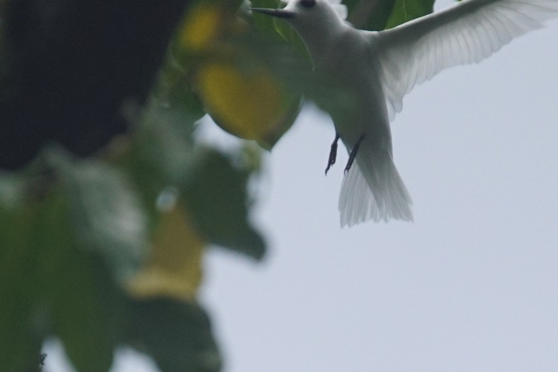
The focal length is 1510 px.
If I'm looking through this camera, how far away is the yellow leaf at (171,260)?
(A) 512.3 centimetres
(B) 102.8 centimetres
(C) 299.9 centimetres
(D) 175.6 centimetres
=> B
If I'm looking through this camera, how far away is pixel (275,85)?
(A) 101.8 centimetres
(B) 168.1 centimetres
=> A
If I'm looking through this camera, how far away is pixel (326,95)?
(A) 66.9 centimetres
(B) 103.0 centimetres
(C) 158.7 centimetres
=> B
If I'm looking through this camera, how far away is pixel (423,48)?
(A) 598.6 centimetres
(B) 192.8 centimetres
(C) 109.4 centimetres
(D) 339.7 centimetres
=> B
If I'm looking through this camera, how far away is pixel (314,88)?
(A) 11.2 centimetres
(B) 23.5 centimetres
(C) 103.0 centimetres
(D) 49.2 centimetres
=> C
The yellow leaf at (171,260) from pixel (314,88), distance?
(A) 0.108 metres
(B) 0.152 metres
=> B
